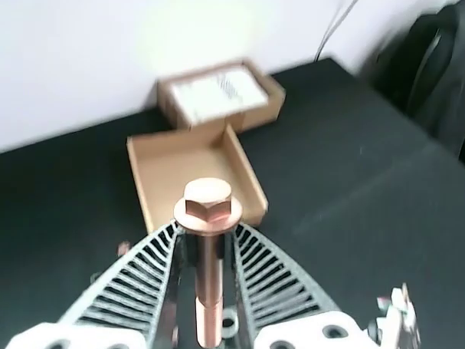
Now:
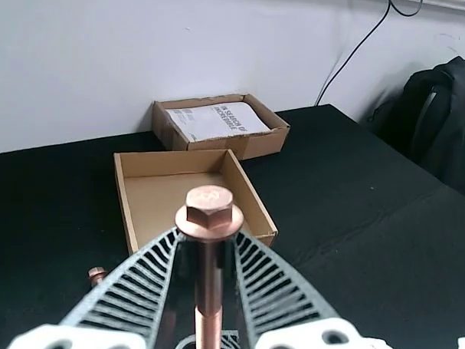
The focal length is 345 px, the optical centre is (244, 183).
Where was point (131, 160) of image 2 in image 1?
[141, 146]
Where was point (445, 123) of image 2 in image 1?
[445, 72]
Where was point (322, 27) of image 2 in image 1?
out of view
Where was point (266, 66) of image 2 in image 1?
[262, 31]
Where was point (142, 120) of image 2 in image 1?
[148, 97]
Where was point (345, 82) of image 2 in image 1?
[346, 33]
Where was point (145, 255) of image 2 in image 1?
on the gripper
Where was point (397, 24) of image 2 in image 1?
out of view
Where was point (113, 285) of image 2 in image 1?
on the gripper
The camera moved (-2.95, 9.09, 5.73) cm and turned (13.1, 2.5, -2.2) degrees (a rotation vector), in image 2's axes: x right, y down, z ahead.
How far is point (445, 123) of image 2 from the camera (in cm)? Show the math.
Same point in image 1: (445, 72)
Lens distortion: small
With the camera's turn undone = (445, 72) rotated by (-13.1, -2.5, 2.2) degrees = (420, 163)
Shift in y = 163 − 123 = 40 px
Pixels from centre = 163 − 183 = -20 px
Depth = (focal length × move down − pixels from centre × move ahead) / shift = (345 × 9.09 − (-20) × 5.73) / 40 = (3136.05 − (-114.6)) / 40 = 3250.65 / 40 = 81.3 cm
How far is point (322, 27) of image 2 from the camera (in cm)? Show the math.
Same point in image 1: out of view, so can't triangulate
Depth by eye ≈ 67.7 cm
